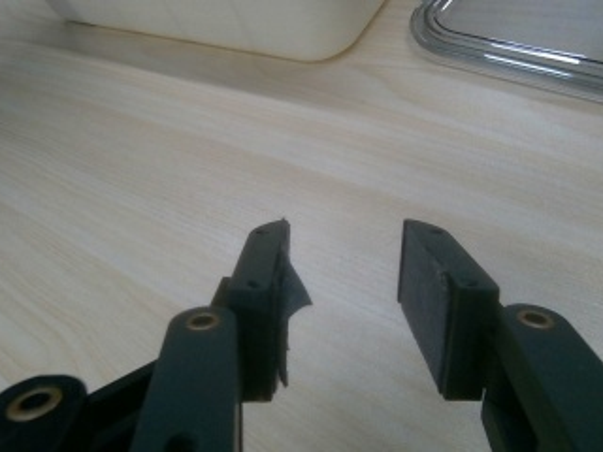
<question>Which is closer to the camera if you compare the surface at [347, 371] and the surface at [125, 430]?</question>
<answer>the surface at [125, 430]</answer>
<question>Depth estimate for the surface at [102, 349], please. Measure in cm. Roughly is fine.</question>
<answer>~18 cm</answer>
<question>What depth does the camera see the surface at [438, 358] at? Measure in cm. Roughly is fine.</question>
<answer>~8 cm</answer>
<question>Please verify whether the lens is less than 30 cm from the surface at [566, 61]. (yes/no)</question>
<answer>yes</answer>
<question>Depth of the surface at [460, 353] from the viewer? Measure in cm. Roughly is fine.</question>
<answer>~7 cm</answer>
<question>What distance is the surface at [507, 400] from the camera at? Measure in cm. Roughly is fine.</question>
<answer>~7 cm</answer>
<question>What's the spatial distance between the surface at [125, 430] and the surface at [438, 358]? Measure in cm. Roughly is fine.</question>
<answer>~6 cm</answer>
